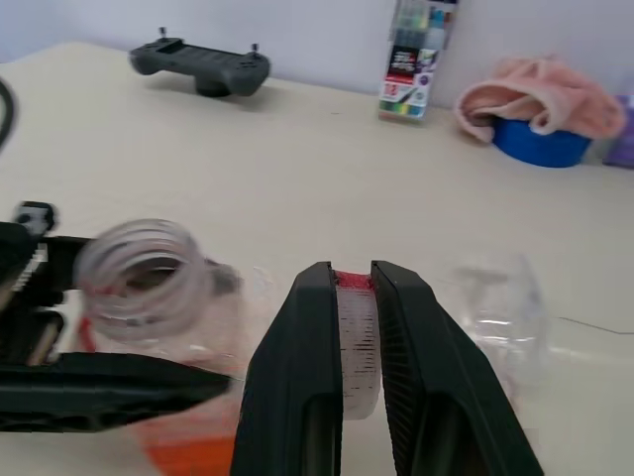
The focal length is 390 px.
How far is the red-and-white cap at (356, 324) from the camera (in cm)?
8.9
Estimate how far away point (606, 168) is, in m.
0.504
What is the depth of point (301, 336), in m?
0.065
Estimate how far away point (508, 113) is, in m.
0.487
